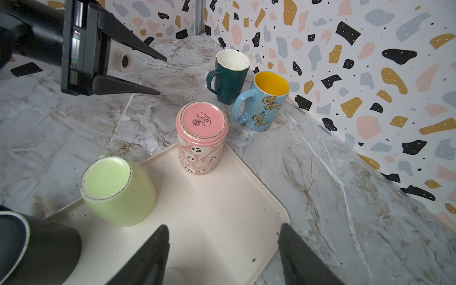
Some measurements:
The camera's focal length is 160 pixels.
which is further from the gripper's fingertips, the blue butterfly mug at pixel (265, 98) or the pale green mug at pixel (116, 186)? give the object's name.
The blue butterfly mug.
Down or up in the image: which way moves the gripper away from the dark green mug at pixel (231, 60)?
Down.
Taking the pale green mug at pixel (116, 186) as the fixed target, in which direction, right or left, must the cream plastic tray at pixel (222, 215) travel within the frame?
Left.
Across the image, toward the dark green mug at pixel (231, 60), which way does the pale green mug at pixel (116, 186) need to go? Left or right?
Right.
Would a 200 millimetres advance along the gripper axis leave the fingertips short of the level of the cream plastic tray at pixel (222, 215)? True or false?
False.
